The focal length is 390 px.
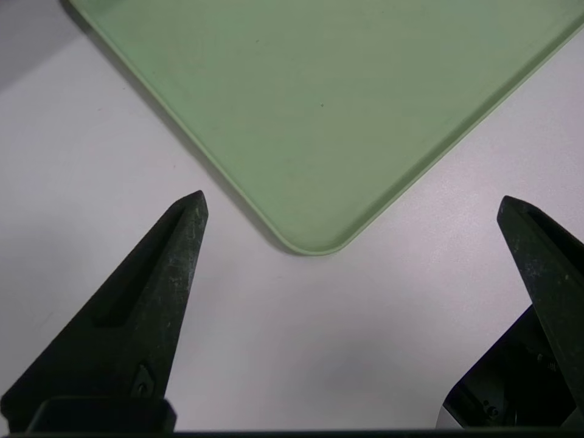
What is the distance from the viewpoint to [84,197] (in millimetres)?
272

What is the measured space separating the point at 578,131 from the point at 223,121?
0.29 metres

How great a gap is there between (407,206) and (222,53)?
175 millimetres

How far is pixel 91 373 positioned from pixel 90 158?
23.9cm

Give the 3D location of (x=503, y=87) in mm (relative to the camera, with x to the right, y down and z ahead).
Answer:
(171, -106, 302)

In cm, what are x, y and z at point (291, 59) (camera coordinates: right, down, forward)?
(0.0, -11.6, 28.8)

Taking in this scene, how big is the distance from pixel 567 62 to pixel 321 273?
273 millimetres

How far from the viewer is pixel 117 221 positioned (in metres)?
0.27

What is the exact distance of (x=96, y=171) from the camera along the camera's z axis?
27.3cm

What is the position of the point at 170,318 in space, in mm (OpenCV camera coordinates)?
(-29, 24, 96)

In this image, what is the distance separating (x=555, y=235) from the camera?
9.2cm

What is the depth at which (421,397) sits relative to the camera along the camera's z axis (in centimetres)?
28.7

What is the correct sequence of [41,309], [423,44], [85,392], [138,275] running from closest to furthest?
[85,392]
[138,275]
[41,309]
[423,44]

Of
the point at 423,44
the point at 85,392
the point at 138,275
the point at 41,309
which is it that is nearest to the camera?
the point at 85,392

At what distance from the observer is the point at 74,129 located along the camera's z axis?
0.27 meters

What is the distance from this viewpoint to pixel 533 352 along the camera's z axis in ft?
1.25

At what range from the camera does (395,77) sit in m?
0.29

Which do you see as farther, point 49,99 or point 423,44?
point 423,44

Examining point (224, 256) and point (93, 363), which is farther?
point (224, 256)

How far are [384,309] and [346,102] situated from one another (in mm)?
157

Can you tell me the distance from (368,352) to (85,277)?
0.20 meters

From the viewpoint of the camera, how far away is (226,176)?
0.27m
